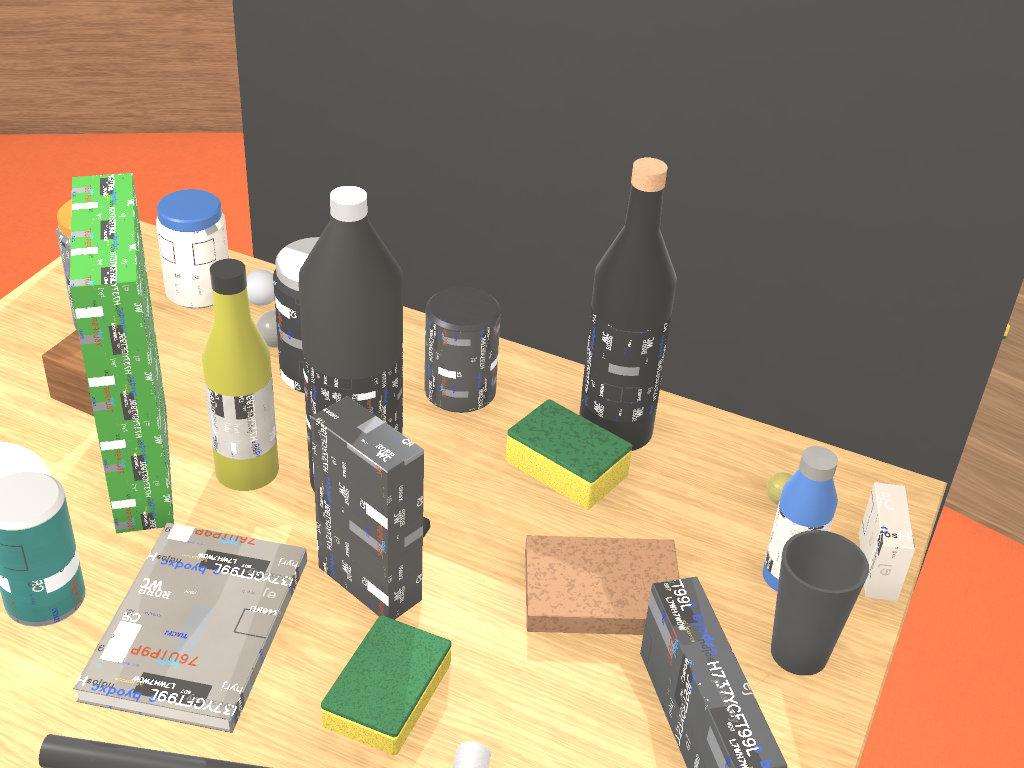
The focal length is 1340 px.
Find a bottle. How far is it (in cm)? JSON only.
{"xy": [803, 506], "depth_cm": 113.0}
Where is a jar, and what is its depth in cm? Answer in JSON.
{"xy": [190, 245], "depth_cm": 142.1}
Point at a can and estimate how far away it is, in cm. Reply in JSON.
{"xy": [37, 551], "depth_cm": 106.6}
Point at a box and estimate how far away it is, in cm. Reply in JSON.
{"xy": [120, 349], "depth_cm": 108.6}
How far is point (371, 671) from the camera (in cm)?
106.6
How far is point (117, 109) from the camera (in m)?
3.604
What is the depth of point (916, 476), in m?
1.325
